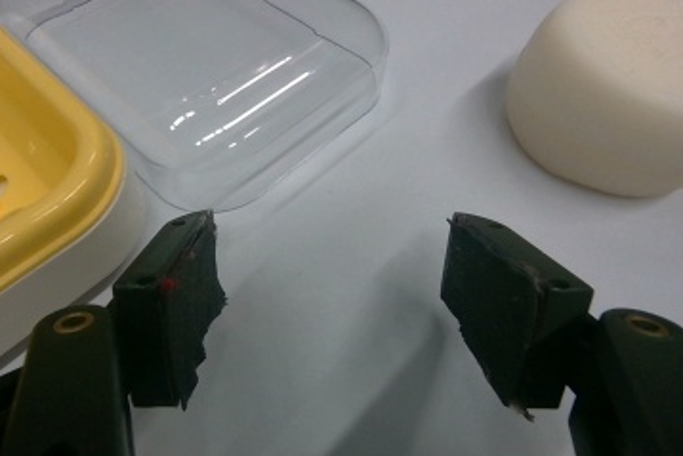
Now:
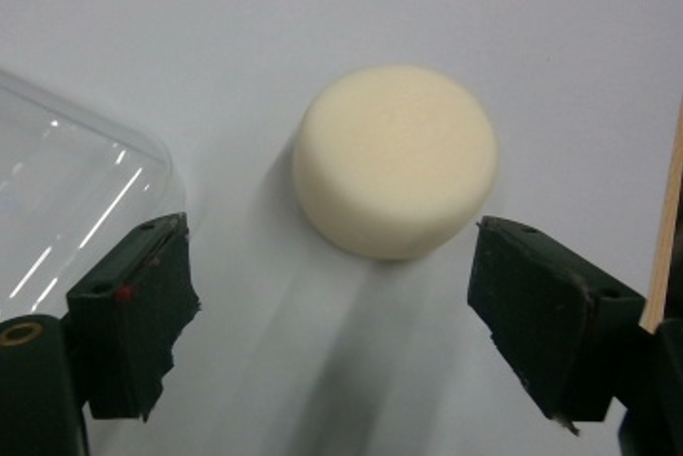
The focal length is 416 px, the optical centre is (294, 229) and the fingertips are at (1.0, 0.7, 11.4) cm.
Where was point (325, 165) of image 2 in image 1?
[581, 48]
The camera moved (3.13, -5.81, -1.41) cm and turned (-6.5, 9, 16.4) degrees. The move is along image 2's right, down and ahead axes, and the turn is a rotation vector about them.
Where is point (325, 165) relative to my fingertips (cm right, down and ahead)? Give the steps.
Same point in image 1: (581, 48)
Lens distortion: small
Without the rotation = (581, 48) rotated by (6.5, -9, -16.4) degrees = (443, -58)
Parallax in y = -58 - 165 = -223 px
Pixels from centre = -58 - 229 = -287 px
Depth = (focal length * move down - pixels from centre * move ahead) / parallax = (416 * (-5.81) - (-287) * (-1.41)) / (-223) = (-2416.96 - 404.67) / (-223) = -2821.63 / (-223) = 12.7 cm
Right of the camera = (x - centre x) * depth / focal length = (325 - 294) * 12.7 / 416 = 0.9 cm
Down from the camera = (y - centre y) * depth / focal length = (165 - 229) * 12.7 / 416 = -2.0 cm
Offset = (right, down, depth) - fingertips = (0.9, -2.0, 12.7) - (1.0, 0.7, 11.4) = (-0.1, -2.7, 1.3) cm
Between the fingers? no
